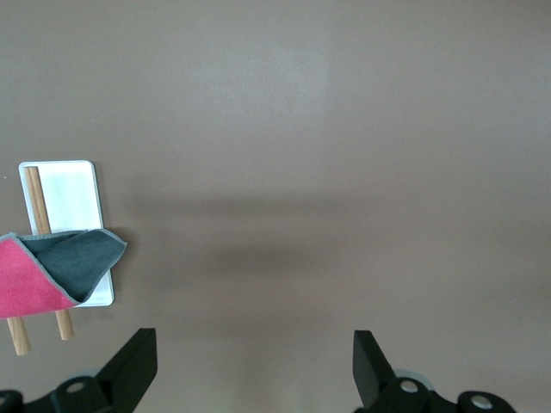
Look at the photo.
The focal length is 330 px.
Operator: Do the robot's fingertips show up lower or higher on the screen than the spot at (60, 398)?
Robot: higher
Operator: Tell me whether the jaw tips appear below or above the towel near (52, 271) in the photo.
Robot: below
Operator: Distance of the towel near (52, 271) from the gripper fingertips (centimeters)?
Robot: 37.5 cm
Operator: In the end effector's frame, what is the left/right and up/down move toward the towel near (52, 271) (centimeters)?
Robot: left 27.6 cm and down 3.8 cm
